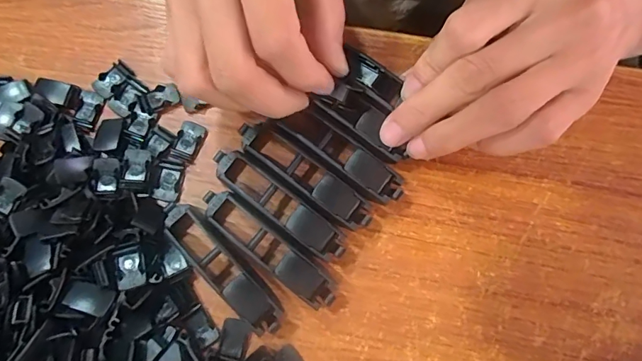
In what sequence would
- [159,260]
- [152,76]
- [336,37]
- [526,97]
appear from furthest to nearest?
[152,76] > [159,260] > [336,37] > [526,97]

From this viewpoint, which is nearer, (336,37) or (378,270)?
(336,37)

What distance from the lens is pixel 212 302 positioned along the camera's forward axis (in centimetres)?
21.1

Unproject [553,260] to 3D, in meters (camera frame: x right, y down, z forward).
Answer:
(0.107, 0.037, 0.205)

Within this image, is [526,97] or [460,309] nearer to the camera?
[526,97]

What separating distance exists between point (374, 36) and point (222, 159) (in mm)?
100

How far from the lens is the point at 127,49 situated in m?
0.237

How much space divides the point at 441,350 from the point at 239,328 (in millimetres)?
92

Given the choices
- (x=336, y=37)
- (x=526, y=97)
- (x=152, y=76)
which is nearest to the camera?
(x=526, y=97)

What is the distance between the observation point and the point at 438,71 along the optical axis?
0.188 meters

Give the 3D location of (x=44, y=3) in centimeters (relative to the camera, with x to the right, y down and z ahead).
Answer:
(-15.2, -9.7, 24.5)

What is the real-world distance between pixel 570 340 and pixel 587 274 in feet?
0.099

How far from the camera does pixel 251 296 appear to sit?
206 mm

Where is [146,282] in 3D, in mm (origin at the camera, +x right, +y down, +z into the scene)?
(-78, 46, 200)

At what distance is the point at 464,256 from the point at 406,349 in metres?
0.050

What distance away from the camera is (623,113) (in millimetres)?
216

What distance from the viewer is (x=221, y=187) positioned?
22.1 cm

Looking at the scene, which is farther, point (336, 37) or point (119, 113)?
point (119, 113)

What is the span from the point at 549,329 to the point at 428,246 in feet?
0.209

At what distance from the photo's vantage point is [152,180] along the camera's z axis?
22.0cm

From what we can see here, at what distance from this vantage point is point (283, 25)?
0.534 feet

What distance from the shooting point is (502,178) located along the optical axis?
21.4 centimetres

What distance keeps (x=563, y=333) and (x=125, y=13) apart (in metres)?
0.270
